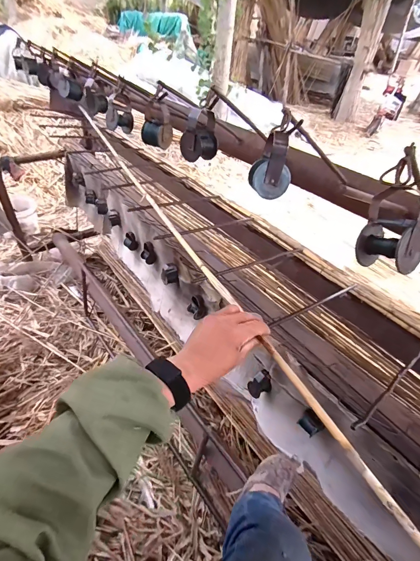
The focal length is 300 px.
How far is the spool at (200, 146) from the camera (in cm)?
50.2
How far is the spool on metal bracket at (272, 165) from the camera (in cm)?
38.1
